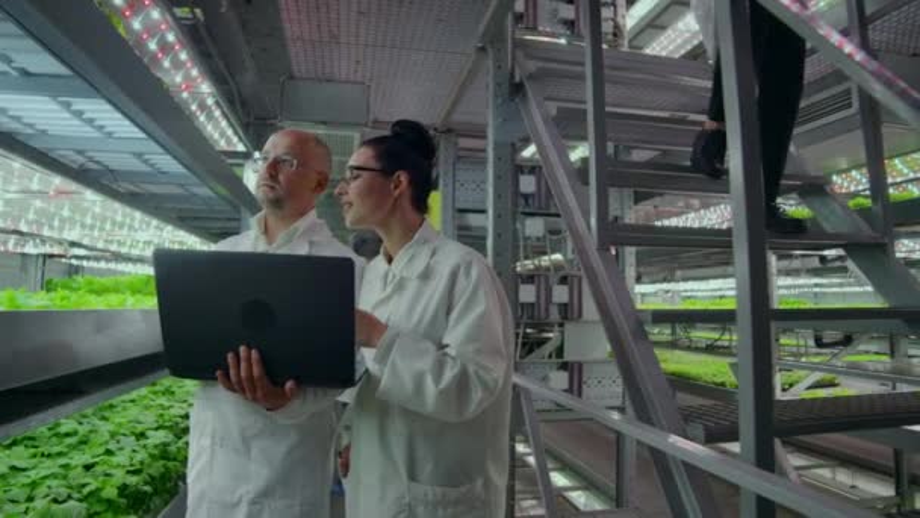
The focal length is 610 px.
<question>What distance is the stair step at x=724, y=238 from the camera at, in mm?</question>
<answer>1768</answer>
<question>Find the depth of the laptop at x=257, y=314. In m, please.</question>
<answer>1.163</answer>
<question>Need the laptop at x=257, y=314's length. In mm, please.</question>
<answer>374</answer>
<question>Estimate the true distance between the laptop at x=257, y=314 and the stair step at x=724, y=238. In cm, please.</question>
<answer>131.3</answer>
